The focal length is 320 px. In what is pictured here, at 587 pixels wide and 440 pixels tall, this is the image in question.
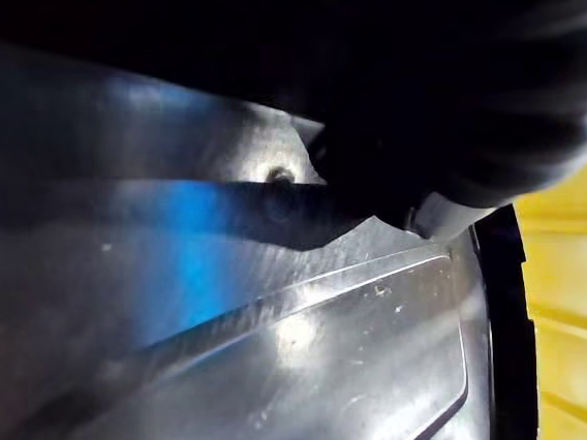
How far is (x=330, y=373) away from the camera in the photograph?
9.7 cm

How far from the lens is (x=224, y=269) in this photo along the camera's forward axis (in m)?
0.085

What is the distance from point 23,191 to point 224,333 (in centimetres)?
5.3

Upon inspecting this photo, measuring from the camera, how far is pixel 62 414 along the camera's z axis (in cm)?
6.2

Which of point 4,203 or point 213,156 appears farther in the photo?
point 213,156

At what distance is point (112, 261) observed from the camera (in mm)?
73

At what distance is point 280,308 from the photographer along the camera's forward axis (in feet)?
0.301

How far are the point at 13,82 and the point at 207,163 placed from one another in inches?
1.52

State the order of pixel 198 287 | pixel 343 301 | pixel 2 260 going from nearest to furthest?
pixel 2 260, pixel 198 287, pixel 343 301

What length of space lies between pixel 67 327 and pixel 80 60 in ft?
0.181

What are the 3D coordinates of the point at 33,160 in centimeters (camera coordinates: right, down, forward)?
(-5.1, -1.2, 6.5)

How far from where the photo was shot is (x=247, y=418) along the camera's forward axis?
0.081 meters

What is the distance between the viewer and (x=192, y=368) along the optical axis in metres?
0.076

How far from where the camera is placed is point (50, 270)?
0.066 meters

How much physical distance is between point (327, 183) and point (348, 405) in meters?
0.071

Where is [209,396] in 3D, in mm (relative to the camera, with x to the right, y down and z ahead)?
(-21, 44, 77)

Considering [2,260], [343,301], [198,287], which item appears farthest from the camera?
[343,301]

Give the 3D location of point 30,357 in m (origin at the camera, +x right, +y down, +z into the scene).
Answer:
(-0.051, 0.027, 0.061)

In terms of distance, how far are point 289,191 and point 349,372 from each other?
0.062 m

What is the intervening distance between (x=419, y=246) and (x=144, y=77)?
0.108 m

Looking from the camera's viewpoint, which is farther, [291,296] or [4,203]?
[291,296]

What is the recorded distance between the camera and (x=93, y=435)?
0.064m
